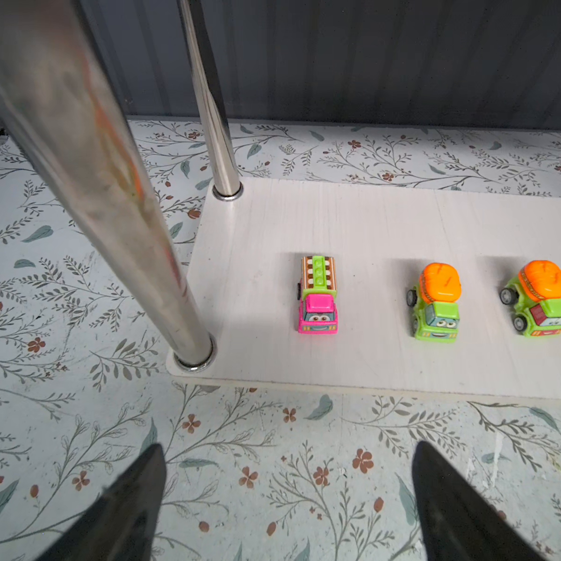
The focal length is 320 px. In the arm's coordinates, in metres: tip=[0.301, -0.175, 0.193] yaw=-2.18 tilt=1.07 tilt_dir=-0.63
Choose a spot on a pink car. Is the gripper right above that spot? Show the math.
Pink car: pixel (317, 301)
Spot straight below the gripper: (276, 494)
Error right in the image ≈ 0.026 m
Error up in the image ≈ 0.103 m
Image right, in the arm's axes = (cos(yaw), sin(yaw)) = (cos(-2.18), sin(-2.18)) = (-0.572, -0.820)
Image up, in the arm's axes = (-sin(yaw), cos(yaw)) = (0.820, -0.572)
Move = error right * image right + error up * image up = 0.026 * (-0.572, -0.820) + 0.103 * (0.820, -0.572) = (0.070, -0.080) m
New position = tip + move = (0.301, -0.175) + (0.070, -0.080) = (0.371, -0.255) m
Length of the move = sqrt(0.070^2 + (-0.080)^2) = 0.106 m
Lined up (within 0.02 m)? 0.106 >= 0.02, so no
